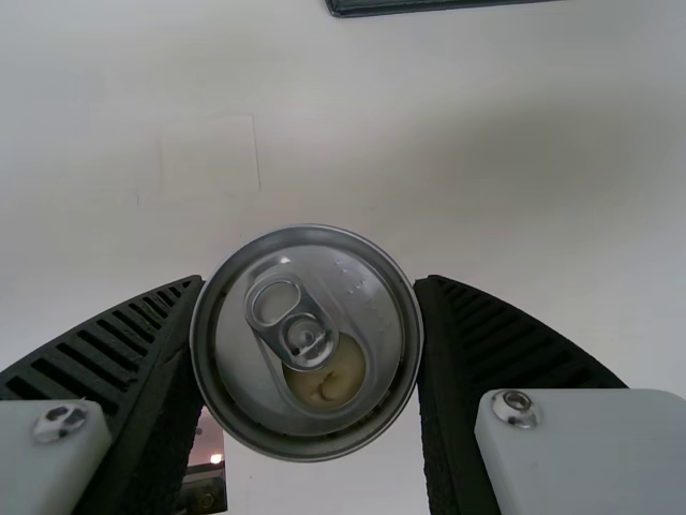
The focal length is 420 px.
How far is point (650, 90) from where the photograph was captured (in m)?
0.289

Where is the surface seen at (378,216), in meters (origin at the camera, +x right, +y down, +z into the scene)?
(0.023, -0.022, 0.268)

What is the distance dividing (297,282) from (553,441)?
2.46 inches

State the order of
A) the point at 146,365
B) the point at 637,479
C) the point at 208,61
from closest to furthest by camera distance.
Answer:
1. the point at 637,479
2. the point at 146,365
3. the point at 208,61

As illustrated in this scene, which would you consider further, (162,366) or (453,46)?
(453,46)

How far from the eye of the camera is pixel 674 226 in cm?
27.2

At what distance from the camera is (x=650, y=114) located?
28.6 centimetres

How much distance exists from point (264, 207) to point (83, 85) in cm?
14.8

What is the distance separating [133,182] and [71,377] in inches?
8.40

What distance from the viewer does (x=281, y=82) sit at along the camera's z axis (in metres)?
0.281

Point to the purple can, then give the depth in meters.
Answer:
[308, 343], 0.100 meters

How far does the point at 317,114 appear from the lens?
27.8cm

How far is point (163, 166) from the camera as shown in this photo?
0.268 meters

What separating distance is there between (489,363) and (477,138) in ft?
0.737

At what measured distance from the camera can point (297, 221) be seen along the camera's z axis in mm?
265

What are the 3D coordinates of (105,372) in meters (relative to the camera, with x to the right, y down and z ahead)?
(-0.048, 0.025, 0.083)

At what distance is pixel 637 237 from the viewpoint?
0.887 feet

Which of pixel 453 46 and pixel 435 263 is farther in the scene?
pixel 453 46
